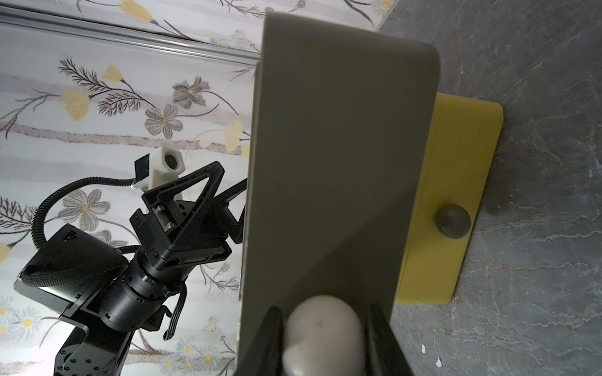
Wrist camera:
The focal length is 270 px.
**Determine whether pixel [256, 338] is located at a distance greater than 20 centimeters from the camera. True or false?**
False.

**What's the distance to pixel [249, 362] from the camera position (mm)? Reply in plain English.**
The camera sees pixel [249, 362] at a depth of 74 millimeters.

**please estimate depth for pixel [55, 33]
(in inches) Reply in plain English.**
The camera sees pixel [55, 33] at a depth of 30.6 inches.

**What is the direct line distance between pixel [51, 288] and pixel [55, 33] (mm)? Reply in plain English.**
Taking depth into account, pixel [51, 288] and pixel [55, 33] are 811 millimeters apart.

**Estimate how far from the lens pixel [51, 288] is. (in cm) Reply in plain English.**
The camera is separated from pixel [51, 288] by 29.6 centimeters.

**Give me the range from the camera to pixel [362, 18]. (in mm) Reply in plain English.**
Seen from the camera, pixel [362, 18] lies at a depth of 593 millimeters.

